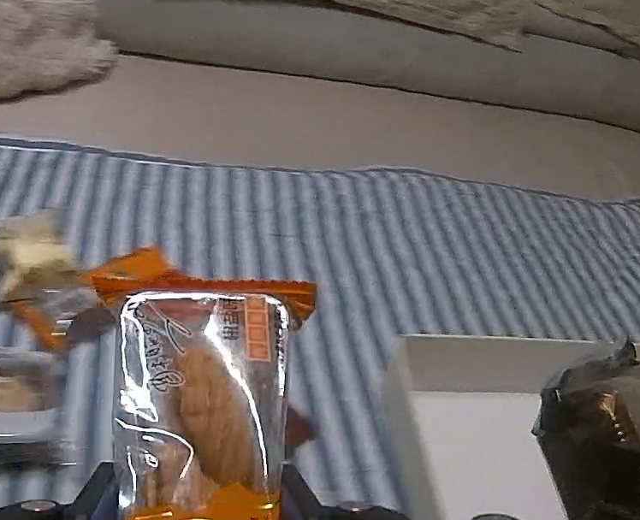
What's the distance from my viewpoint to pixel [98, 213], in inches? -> 21 in
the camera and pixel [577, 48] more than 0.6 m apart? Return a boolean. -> True
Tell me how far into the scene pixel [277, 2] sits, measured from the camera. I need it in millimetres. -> 908 mm
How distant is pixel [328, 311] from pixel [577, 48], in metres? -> 0.84 m
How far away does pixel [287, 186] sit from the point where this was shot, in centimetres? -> 63 cm
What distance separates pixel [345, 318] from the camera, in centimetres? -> 52 cm
